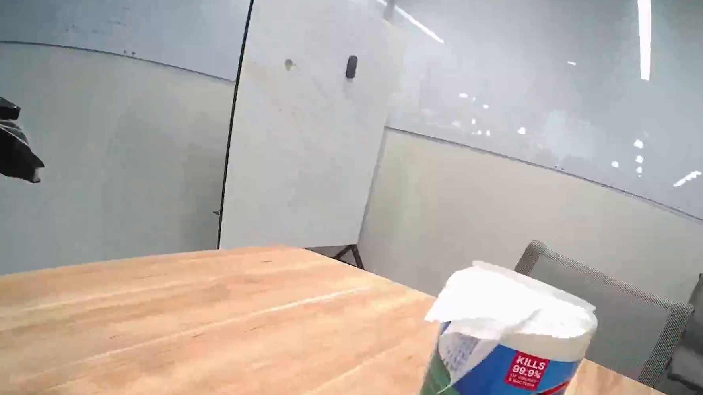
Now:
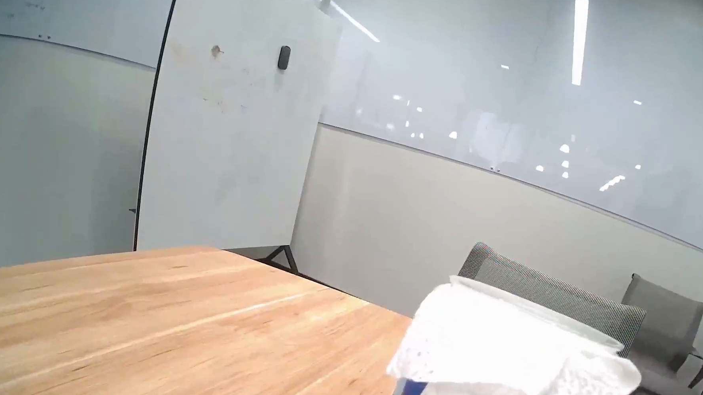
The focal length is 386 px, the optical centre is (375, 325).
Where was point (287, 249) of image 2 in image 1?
[354, 248]
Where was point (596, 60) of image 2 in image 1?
[659, 58]
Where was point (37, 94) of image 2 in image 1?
[127, 106]
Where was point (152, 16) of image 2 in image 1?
[229, 31]
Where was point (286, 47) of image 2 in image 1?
[353, 57]
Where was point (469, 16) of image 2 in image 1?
[531, 17]
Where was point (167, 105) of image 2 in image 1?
[247, 115]
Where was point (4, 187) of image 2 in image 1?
[100, 189]
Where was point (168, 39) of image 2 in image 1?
[245, 55]
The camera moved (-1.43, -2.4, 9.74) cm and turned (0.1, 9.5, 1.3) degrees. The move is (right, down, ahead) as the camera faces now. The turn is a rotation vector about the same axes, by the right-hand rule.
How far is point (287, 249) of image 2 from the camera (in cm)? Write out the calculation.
Same point in image 1: (354, 248)
Lens distortion: small
Corrected for the turn = (354, 248) rotated by (-0.1, -9.5, -1.3) degrees = (287, 248)
Shift in y = 248 - 249 = -1 px, too small to triangulate
Estimated depth: about 286.8 cm
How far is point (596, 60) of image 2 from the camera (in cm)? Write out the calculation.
Same point in image 1: (659, 58)
Lens distortion: too large to triangulate
Estimated depth: about 190.6 cm
